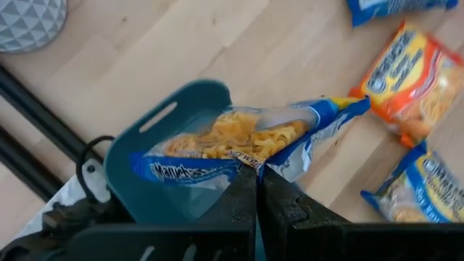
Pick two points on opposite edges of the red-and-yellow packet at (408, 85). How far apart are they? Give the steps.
True size ≈ 12.1 cm
Edges: (383, 119), (441, 44)
Apparent size = √((441 - 383)² + (119 - 44)²) = 95 px
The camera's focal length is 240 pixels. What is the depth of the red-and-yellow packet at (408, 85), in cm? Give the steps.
Depth = focal length · true size / apparent size = 240 · 12.1 / 95 = 30.6 cm
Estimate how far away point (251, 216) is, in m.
0.060
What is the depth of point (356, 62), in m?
0.315
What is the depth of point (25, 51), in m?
0.288
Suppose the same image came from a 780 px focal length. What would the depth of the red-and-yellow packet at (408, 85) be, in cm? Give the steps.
Depth = focal length · true size / apparent size = 780 · 12.1 / 95 = 99.3 cm
